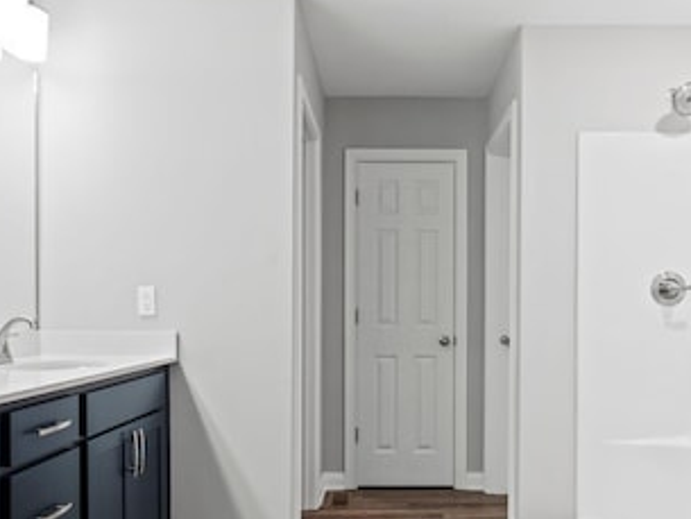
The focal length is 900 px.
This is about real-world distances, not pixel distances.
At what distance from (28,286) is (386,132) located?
8.42 feet

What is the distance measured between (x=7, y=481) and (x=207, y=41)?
2077mm

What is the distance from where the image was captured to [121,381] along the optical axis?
2997mm

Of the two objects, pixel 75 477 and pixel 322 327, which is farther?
pixel 322 327

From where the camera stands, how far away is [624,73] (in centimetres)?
397

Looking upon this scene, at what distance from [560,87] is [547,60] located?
0.13m

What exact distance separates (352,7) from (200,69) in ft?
2.30

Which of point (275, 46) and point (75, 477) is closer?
point (75, 477)

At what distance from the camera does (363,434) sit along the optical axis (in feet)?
17.7

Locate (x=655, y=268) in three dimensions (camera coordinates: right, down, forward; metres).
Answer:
(1.38, 0.04, 3.92)

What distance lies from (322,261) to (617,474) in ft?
7.36

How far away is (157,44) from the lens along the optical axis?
12.0ft

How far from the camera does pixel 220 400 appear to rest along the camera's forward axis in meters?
3.57

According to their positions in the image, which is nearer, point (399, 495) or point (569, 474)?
point (569, 474)

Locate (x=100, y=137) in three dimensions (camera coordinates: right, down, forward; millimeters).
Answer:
(-955, -475, 3644)

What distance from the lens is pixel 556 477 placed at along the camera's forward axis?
3.91 meters

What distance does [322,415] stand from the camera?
17.6 ft

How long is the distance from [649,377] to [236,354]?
71.2 inches

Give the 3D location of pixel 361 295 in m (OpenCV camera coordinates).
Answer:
(0.10, 0.22, 5.42)

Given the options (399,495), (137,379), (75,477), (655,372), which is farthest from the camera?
(399,495)

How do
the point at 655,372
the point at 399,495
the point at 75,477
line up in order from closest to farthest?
the point at 75,477 < the point at 655,372 < the point at 399,495

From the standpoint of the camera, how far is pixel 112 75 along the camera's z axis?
144 inches

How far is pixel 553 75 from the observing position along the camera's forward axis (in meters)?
3.98
